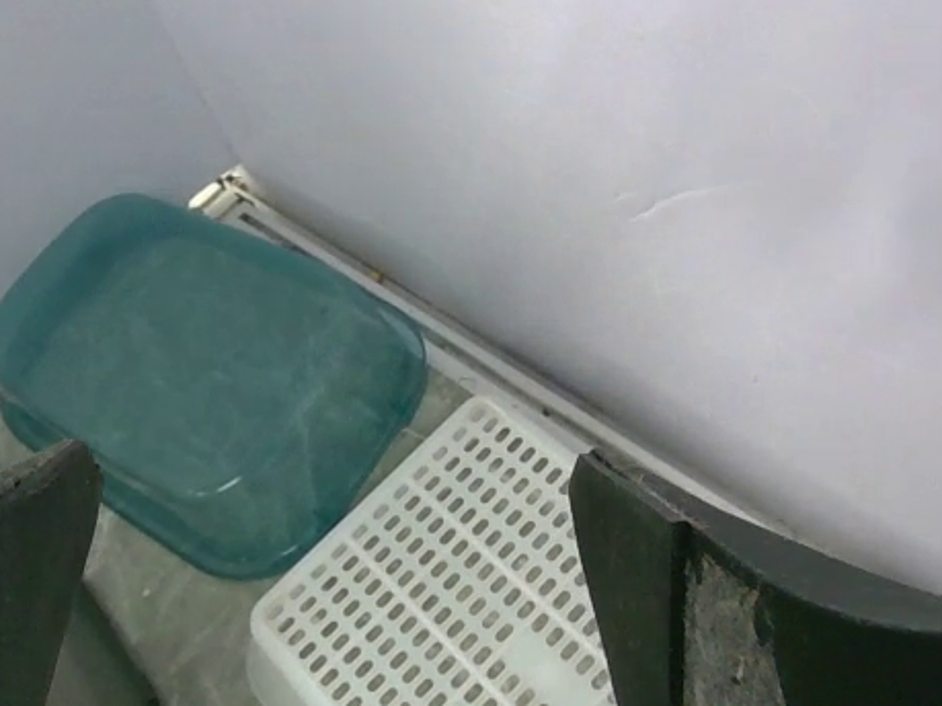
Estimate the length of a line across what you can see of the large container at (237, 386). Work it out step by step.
Actual span: about 25.0 cm
Edge pixels: (107, 502), (281, 249)
Span in the image = sqrt((281 - 107)^2 + (502 - 249)^2) = 307 px
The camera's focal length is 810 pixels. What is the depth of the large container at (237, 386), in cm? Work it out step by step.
Distance = focal length * actual span / span in the image = 810 * 25.0 / 307 = 66.0 cm
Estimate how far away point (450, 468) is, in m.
0.459
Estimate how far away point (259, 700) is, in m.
0.518
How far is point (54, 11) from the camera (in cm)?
61.0
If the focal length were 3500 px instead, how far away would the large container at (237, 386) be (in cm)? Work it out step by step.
Distance = focal length * actual span / span in the image = 3500 * 25.0 / 307 = 285.0 cm
